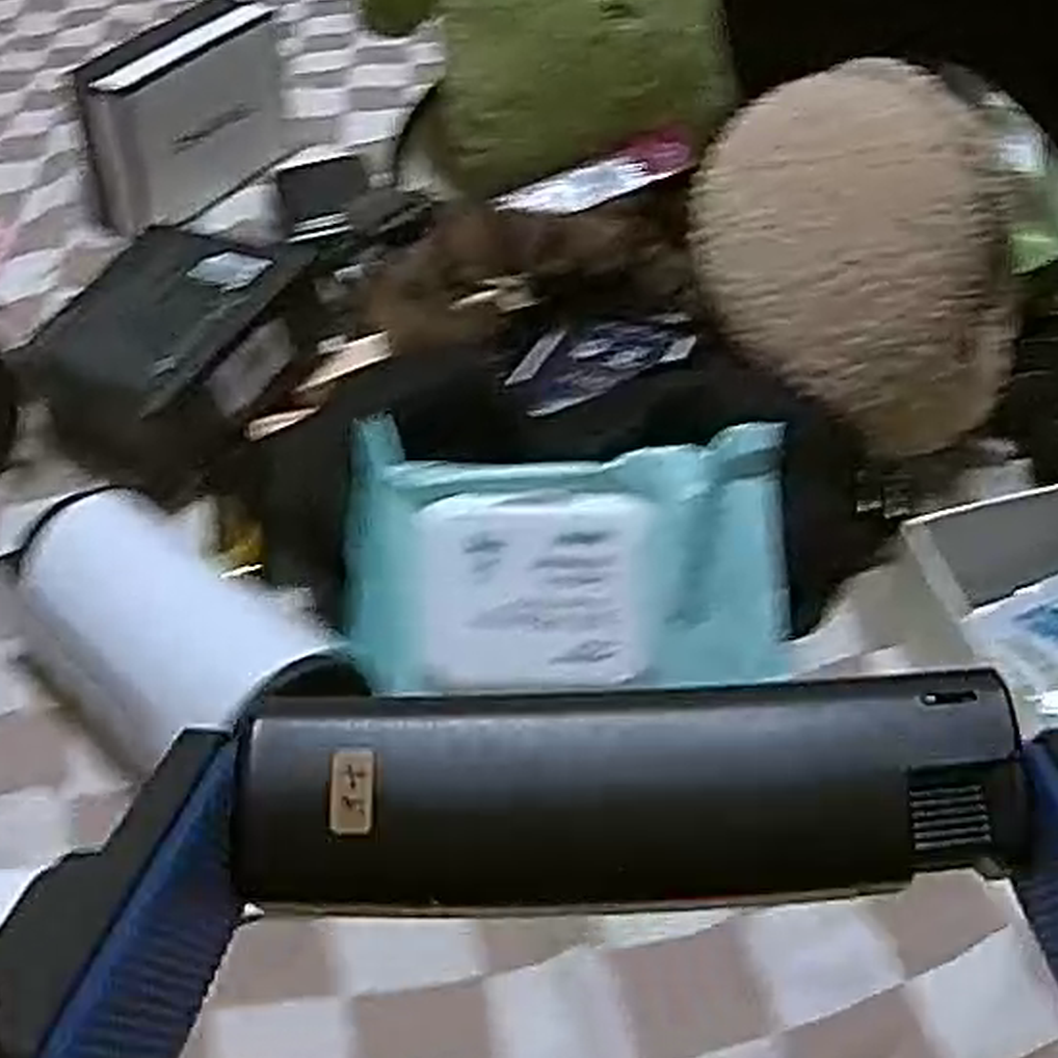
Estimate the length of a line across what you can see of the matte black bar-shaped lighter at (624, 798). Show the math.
Real size ≈ 2.1 cm
Endpoints: (620, 693), (630, 912)
Size in pixels = √((630 − 620)² + (912 − 693)²) = 219 px
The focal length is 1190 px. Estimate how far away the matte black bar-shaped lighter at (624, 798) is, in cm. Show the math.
Distance = focal length × real size ÷ size in pixels = 1190 × 2.1 ÷ 219 = 11.4 cm
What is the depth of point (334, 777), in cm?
10.8
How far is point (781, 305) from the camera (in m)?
0.428
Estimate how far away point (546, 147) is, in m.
0.519
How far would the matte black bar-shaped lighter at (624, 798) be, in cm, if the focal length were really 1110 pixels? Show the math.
Distance = focal length × real size ÷ size in pixels = 1110 × 2.1 ÷ 219 = 10.6 cm
